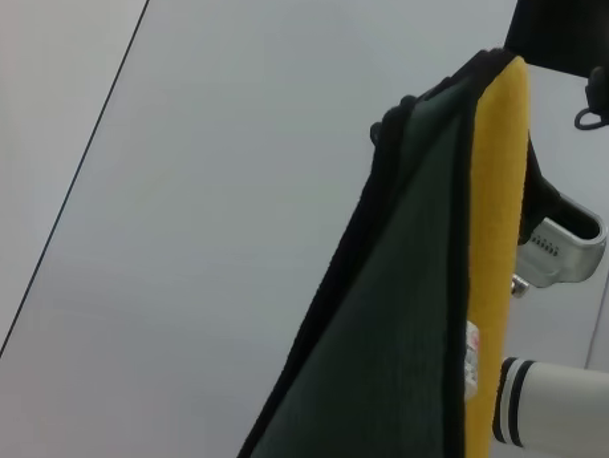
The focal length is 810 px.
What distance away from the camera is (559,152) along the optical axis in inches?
58.29

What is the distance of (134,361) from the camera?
0.756 m

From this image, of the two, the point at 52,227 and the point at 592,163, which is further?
the point at 592,163

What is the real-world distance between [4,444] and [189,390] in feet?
0.566

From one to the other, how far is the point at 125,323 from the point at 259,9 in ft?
1.206

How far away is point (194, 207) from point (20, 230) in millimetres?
167

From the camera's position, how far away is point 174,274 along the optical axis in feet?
2.566

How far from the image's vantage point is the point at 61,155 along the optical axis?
30.44 inches

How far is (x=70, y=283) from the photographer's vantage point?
773 mm

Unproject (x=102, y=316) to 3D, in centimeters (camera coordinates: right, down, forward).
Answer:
(-19.3, 8.4, 76.6)

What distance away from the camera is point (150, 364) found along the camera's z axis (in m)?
0.756

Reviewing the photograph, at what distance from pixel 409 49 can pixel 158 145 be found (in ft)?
0.942

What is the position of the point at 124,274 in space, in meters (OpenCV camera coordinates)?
(-0.175, 0.044, 0.779)

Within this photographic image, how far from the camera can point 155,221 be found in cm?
79.7

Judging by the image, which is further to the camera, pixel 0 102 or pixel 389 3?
pixel 389 3

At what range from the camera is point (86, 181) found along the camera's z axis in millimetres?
802

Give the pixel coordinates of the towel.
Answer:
[494,274]

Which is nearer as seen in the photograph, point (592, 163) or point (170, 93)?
point (170, 93)
